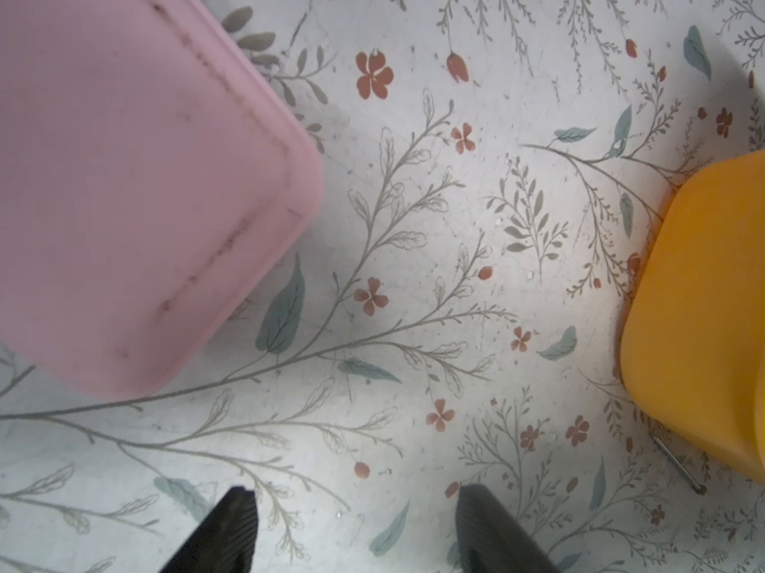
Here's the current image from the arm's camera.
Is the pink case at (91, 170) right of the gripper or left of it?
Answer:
left
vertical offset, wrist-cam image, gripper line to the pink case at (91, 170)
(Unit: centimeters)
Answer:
up 7.9 cm
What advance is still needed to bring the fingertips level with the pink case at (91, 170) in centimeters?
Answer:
approximately 2.2 cm
